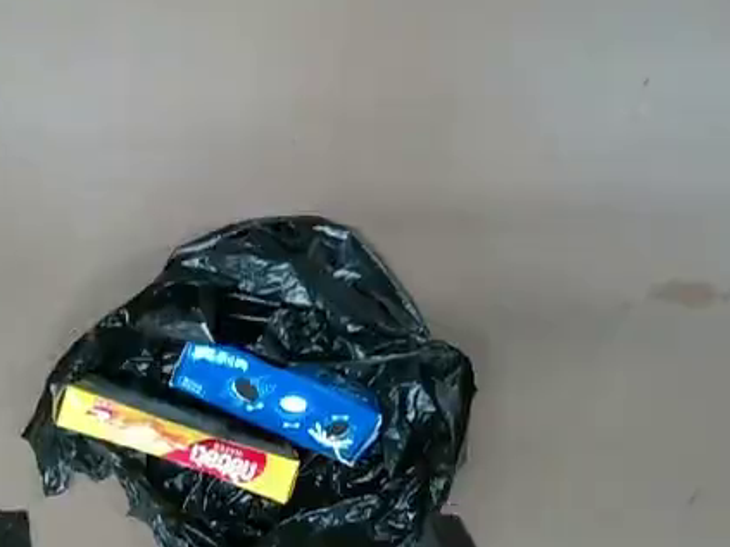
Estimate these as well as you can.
From the wrist camera, does the shiny black bag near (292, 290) show up left or right of the gripper? -> Right.
how far r the fingers from the yellow-and-red packet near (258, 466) -> 39.6 cm.
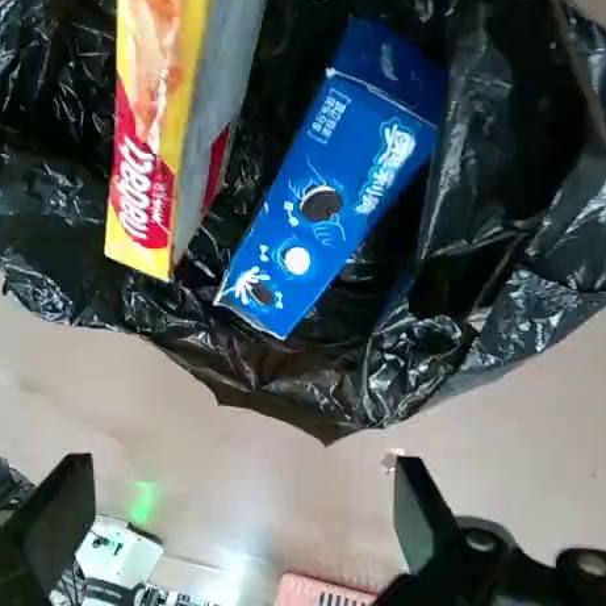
From the wrist camera, does the yellow-and-red packet show up left or right of the gripper? -> Left.
how far r the fingers from the bag near (489, 260) -> 13.3 cm.
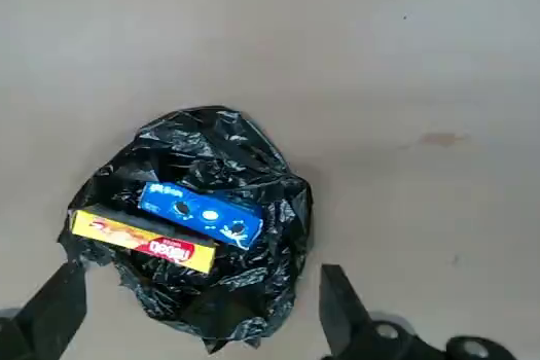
From the wrist camera, does the yellow-and-red packet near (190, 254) show up left or right of the gripper? -> Left.
how far r the fingers from the bag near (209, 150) -> 37.6 cm.
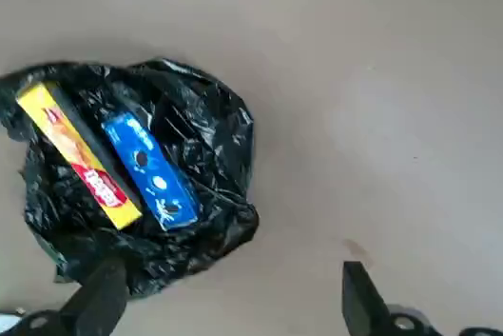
From the wrist camera, does the yellow-and-red packet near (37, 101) show up left or right of the gripper? -> Left.
